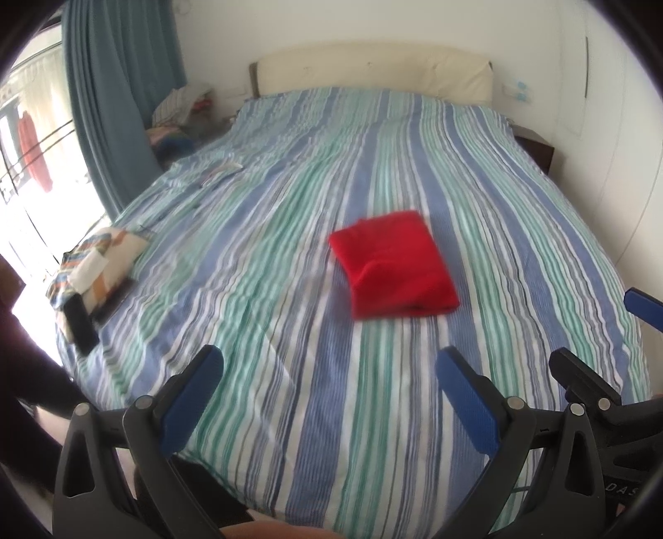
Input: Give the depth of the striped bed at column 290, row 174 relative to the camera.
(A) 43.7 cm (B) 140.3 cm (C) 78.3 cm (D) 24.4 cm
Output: (C)
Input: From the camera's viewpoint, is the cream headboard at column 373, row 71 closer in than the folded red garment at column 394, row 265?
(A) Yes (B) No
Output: (B)
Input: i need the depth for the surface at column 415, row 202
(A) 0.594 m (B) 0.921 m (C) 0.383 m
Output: (A)
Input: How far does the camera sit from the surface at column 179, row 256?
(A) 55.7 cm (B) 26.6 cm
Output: (A)
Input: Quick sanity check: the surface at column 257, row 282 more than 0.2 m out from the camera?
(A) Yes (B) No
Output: (A)
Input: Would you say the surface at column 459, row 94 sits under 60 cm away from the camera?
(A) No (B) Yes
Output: (A)
